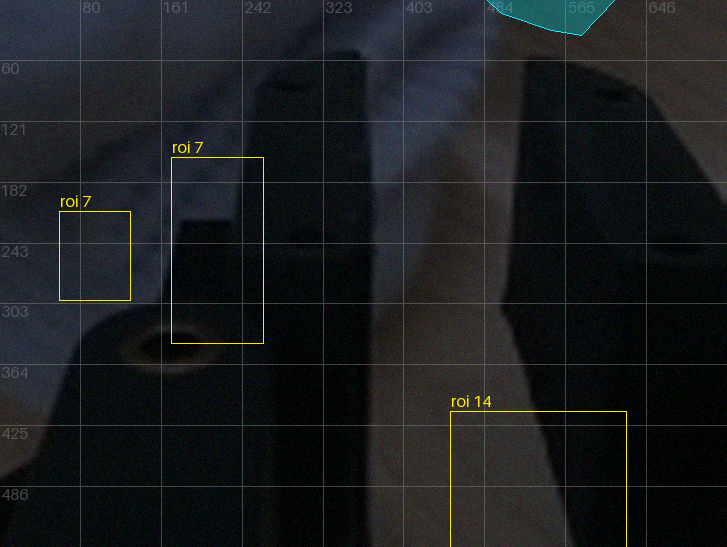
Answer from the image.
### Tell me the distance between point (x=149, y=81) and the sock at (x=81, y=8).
0.5 inches.

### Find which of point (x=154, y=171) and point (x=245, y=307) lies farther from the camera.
Point (x=154, y=171).

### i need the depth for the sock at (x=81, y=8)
5.2 inches.

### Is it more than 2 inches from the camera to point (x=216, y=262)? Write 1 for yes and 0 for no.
1

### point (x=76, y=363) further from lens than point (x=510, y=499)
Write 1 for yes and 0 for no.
0

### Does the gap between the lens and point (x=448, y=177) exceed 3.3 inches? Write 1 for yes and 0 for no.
1

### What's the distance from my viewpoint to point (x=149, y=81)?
5.5 inches.

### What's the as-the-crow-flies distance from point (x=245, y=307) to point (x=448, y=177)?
3.6 inches.

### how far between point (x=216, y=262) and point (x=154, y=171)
2.4 inches.

